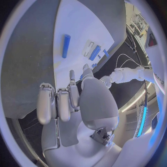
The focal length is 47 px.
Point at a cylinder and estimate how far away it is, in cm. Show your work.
Location: (66, 45)
Opposite edges: (64, 58), (67, 34)
Size in pixels = sqrt((67 - 64)^2 + (58 - 34)^2) = 24 px
True size ≈ 5.1 cm
Depth = focal length * true size / size in pixels = 47 * 5.1 / 24 = 10.0 cm
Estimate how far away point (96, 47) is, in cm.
16.6
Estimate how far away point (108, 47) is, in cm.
26.7
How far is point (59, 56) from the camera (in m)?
0.122
